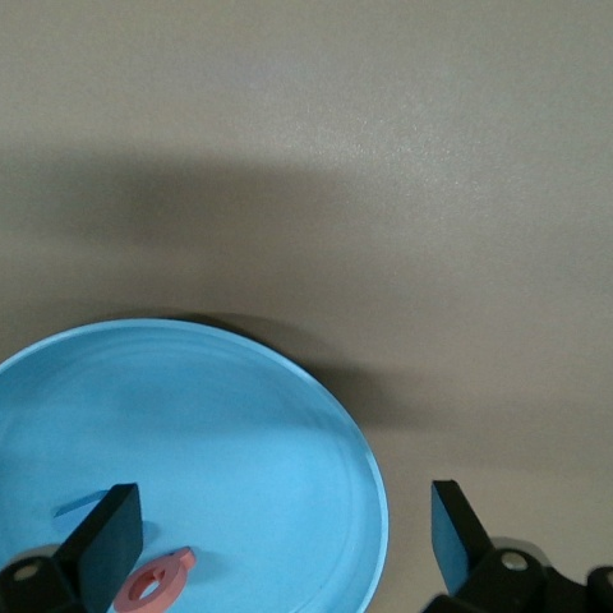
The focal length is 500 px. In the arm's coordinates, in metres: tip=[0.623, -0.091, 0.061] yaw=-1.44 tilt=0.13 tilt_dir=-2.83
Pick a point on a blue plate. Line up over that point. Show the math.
Blue plate: pixel (256, 471)
Going straight down, the gripper lands at: (290, 412)
Gap right in the image ≈ -0.017 m
Gap up in the image ≈ -0.031 m
Image right, in the arm's axes = (cos(yaw), sin(yaw)) = (cos(-1.44), sin(-1.44)) = (0.130, -0.991)
Image up, in the arm's axes = (-sin(yaw), cos(yaw)) = (0.991, 0.130)
Move = gap right · image right + gap up · image up = -0.017 · (0.130, -0.991) + (-0.031) · (0.991, 0.130) = (-0.033, 0.013) m
Target = tip + move = (0.623, -0.091) + (-0.033, 0.013) = (0.590, -0.078) m
Length of the move = √((-0.033)² + 0.013²) = 0.035 m
Lined up before moving (within 0.02 m)? 0.035 ≥ 0.02, so no
